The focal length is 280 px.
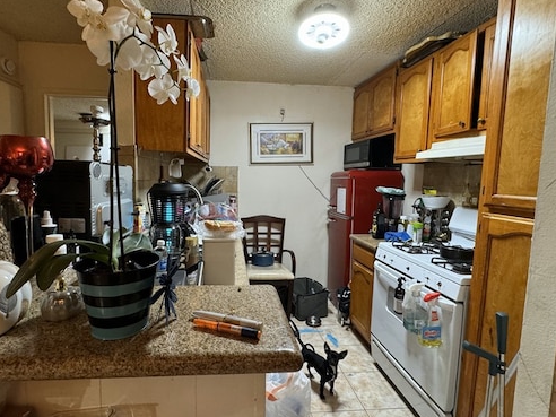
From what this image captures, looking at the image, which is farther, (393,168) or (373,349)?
(393,168)

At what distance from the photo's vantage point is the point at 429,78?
6.76 ft

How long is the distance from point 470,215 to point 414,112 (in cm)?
84

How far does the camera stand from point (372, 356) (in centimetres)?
215

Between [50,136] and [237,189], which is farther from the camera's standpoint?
[237,189]

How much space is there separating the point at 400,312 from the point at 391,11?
178 centimetres

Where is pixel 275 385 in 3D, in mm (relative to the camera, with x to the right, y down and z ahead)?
(-16, 600, 974)

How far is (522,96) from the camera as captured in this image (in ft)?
3.72

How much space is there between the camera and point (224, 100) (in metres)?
2.94

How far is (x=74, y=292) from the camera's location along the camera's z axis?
0.53 meters

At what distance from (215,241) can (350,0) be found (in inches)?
60.9

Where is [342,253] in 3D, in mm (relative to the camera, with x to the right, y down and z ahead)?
(596, 426, 2771)

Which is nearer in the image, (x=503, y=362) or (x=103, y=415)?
(x=103, y=415)

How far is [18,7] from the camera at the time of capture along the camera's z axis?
1.56 m

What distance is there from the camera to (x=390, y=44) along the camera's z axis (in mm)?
2167

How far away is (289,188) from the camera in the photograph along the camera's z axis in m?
3.15

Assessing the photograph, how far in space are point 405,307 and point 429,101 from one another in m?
1.41

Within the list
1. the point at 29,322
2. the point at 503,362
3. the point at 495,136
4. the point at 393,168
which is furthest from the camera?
the point at 393,168

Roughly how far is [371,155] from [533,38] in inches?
63.9

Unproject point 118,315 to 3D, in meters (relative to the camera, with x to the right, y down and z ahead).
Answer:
(-0.26, 0.17, 0.44)

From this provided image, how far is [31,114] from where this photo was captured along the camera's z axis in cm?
206

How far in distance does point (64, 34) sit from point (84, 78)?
30 cm

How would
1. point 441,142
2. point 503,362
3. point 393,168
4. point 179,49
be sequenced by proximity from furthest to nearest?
point 393,168, point 441,142, point 179,49, point 503,362
